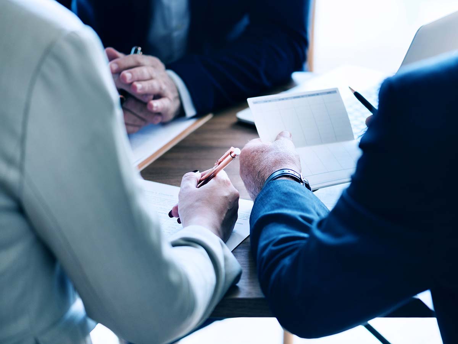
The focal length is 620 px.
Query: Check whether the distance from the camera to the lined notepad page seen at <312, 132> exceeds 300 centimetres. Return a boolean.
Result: False
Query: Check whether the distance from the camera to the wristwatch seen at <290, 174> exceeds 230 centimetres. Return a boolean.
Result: False
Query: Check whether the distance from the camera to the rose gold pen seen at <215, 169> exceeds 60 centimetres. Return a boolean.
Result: True
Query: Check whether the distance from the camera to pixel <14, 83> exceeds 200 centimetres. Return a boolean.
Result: False
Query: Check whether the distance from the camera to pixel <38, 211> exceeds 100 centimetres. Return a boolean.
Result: False
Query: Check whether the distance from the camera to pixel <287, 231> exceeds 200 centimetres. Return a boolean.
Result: False
